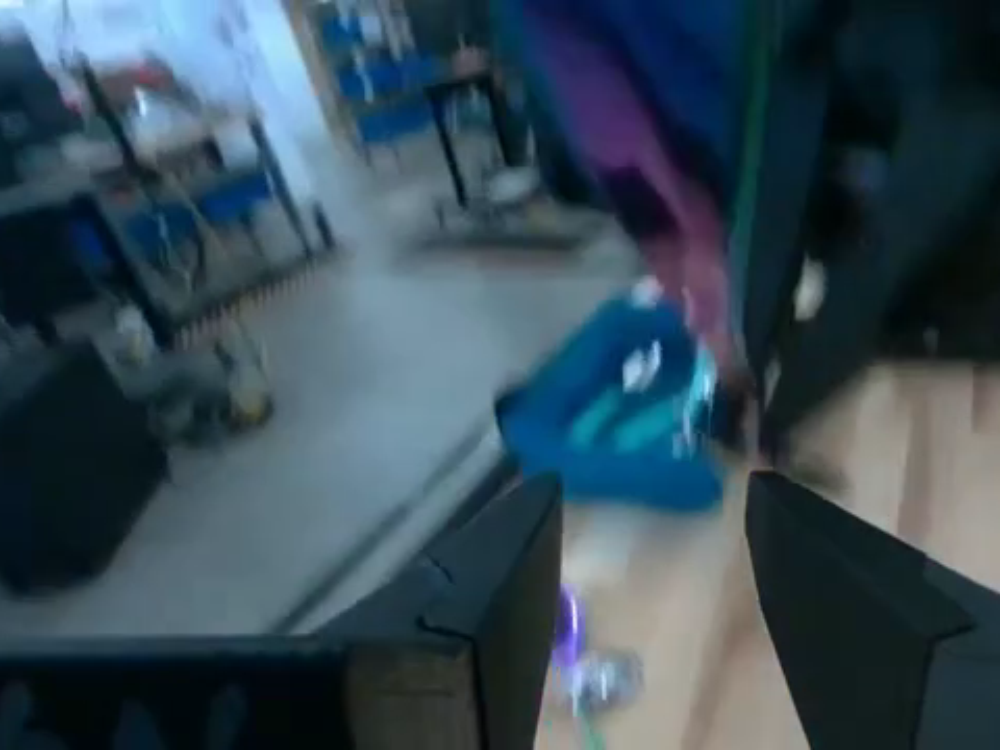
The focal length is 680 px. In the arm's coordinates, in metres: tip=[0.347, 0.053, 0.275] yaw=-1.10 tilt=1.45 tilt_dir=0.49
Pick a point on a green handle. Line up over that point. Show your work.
Green handle: at (751, 151)
Where the gripper would land: below the image
Gap right in the image ≈ 0.031 m
Gap up in the image ≈ 0.065 m
Image right, in the arm's axes = (cos(yaw), sin(yaw)) = (cos(-1.10), sin(-1.10)) = (0.454, -0.891)
Image up, in the arm's axes = (-sin(yaw), cos(yaw)) = (0.891, 0.454)
Move = gap right · image right + gap up · image up = 0.031 · (0.454, -0.891) + 0.065 · (0.891, 0.454) = (0.072, 0.002) m
New position = tip + move = (0.347, 0.053) + (0.072, 0.002) = (0.419, 0.055) m
Length of the move = √(0.072² + 0.002²) = 0.072 m
Lined up before moving (within 0.02 m)? 0.072 ≥ 0.02, so no
